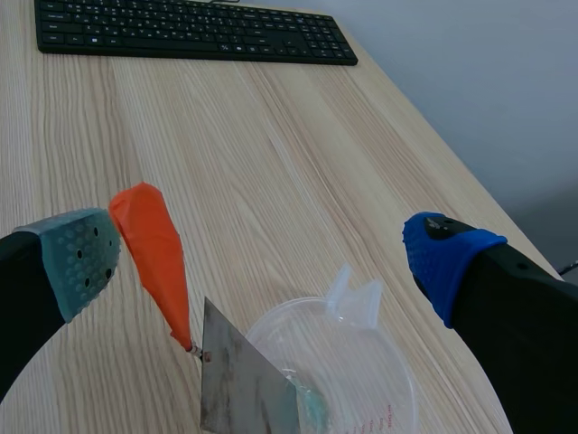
the worktop seen at [270, 153] camera distance - 38.0 cm.
depth to the keyboard seen at [189, 32] - 45.4 cm.
pixel [147, 315] distance from viewpoint - 24.8 cm.
